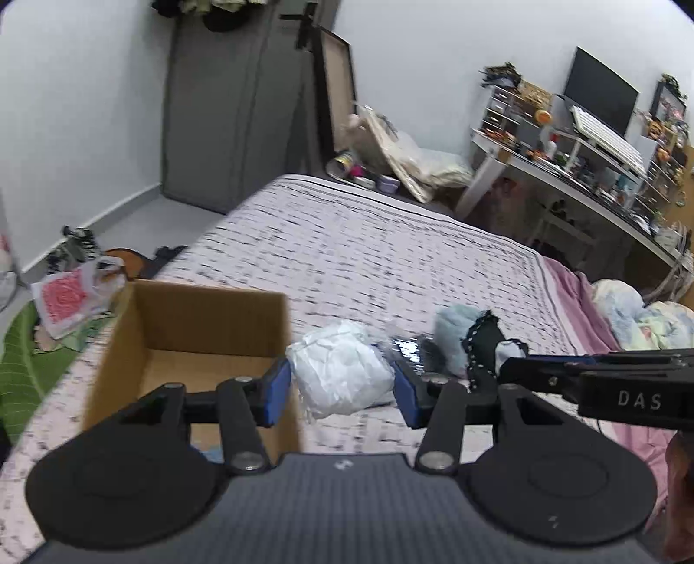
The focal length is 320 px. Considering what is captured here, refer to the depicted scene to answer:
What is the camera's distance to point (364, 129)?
3.050 feet

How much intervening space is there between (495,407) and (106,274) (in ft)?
3.908

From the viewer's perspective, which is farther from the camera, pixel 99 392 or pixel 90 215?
pixel 90 215

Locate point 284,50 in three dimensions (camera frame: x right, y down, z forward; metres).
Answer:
(-0.236, -0.953, 1.020)

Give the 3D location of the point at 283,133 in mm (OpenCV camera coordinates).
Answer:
(-251, -649, 1229)

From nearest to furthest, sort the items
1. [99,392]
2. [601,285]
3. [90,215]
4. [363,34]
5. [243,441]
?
[243,441] < [99,392] < [601,285] < [363,34] < [90,215]

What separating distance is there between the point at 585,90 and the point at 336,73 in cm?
92.4

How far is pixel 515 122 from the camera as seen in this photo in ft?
2.863

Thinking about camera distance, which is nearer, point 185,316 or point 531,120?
point 185,316

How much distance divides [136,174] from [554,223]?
5.978 ft

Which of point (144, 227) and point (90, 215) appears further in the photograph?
point (144, 227)

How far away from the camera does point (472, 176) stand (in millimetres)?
881

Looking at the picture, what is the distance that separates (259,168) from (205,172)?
30.7 cm

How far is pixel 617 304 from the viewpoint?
0.510m

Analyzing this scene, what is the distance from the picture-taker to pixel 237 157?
133.3cm

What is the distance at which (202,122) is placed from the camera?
126.1 centimetres

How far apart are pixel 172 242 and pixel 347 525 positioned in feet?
4.651

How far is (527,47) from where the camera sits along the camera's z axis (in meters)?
0.782

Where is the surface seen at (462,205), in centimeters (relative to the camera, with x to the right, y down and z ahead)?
(36.7, -25.9, 93.0)

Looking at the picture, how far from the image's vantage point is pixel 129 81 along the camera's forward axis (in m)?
0.927

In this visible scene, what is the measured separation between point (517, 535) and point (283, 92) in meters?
1.405

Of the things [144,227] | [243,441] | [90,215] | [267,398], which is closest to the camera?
[243,441]

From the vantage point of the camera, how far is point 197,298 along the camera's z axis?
279 millimetres
